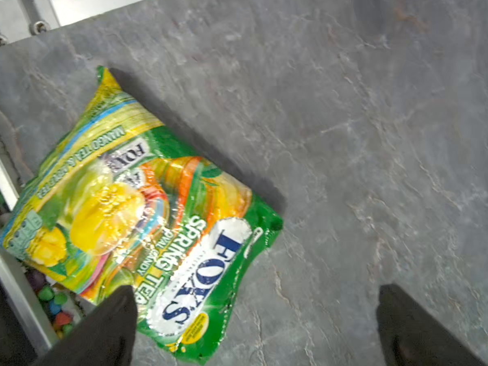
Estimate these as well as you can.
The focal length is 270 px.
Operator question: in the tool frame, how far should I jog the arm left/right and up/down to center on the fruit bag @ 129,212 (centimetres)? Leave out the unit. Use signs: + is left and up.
[+7.7, -2.5]
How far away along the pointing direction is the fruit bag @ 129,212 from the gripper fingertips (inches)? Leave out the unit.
2.9
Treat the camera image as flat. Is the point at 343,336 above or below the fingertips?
below
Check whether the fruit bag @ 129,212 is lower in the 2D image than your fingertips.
no
